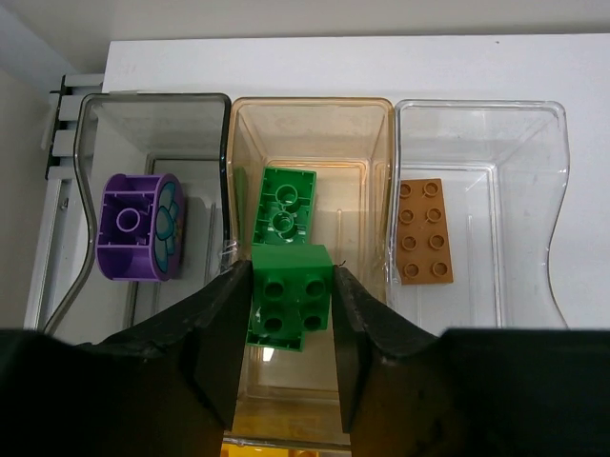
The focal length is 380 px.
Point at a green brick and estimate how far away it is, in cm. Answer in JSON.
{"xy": [282, 223], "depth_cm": 21.8}
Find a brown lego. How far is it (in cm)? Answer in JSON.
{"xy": [422, 237], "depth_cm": 21.8}
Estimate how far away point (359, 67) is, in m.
0.26
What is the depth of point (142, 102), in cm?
19.4
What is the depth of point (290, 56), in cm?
26.3
